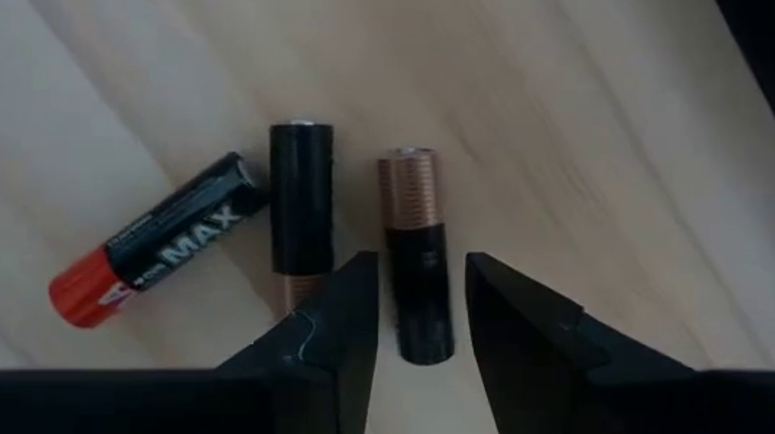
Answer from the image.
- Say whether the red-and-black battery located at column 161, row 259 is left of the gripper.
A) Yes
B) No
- A
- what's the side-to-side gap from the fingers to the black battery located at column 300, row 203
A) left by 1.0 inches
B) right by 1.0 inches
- A
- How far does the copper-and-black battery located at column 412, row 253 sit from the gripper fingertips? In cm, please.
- 0.5 centimetres
